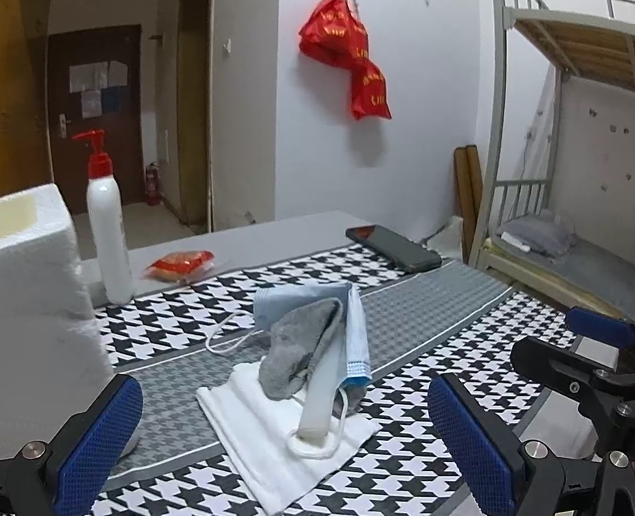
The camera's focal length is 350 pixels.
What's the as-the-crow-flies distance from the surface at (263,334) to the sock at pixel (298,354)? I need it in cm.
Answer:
7.6 cm
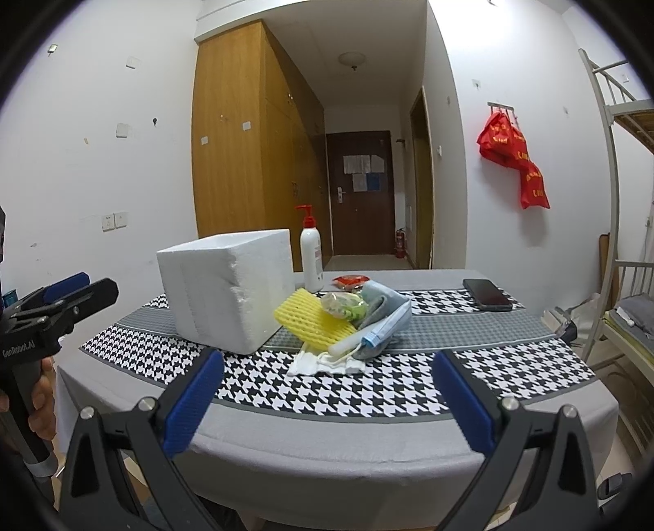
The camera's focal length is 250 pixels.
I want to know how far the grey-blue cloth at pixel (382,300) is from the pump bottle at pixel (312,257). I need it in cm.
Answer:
24.3 cm
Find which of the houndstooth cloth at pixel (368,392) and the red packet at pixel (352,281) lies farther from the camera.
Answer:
the red packet
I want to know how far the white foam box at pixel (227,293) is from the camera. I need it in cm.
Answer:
31.6 cm
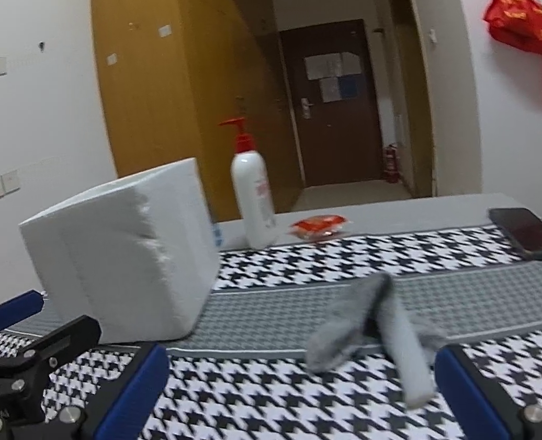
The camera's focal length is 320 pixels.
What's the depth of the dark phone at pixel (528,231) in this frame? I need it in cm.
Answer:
32.9 cm
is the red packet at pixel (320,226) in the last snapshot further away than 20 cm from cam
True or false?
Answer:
true
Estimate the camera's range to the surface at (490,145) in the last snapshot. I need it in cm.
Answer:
110.4 cm
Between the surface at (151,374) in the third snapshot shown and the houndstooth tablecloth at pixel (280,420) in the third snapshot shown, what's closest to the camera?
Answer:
the surface at (151,374) in the third snapshot shown
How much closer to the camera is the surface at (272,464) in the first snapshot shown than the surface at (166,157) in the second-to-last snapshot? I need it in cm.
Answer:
107.7 cm
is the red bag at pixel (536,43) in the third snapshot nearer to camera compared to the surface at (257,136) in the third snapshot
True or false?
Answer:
true
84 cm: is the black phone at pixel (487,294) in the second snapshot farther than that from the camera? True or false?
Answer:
false
